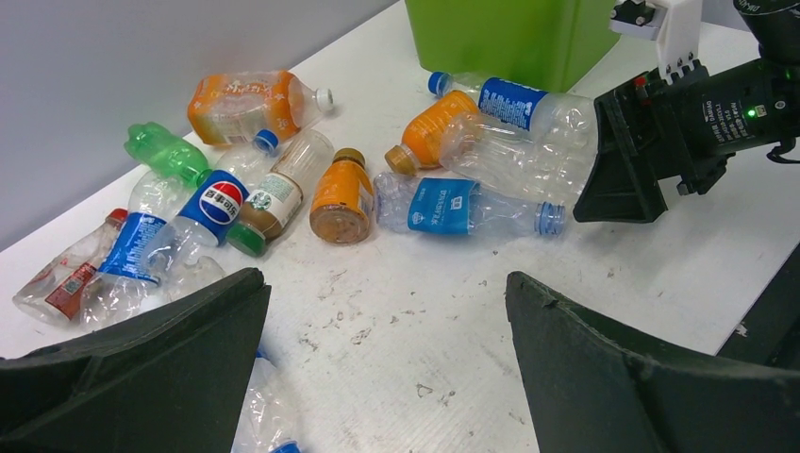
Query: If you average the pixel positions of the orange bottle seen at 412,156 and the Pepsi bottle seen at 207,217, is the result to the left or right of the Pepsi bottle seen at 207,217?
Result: Right
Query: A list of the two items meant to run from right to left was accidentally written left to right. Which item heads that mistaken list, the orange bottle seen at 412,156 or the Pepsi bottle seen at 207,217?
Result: The Pepsi bottle
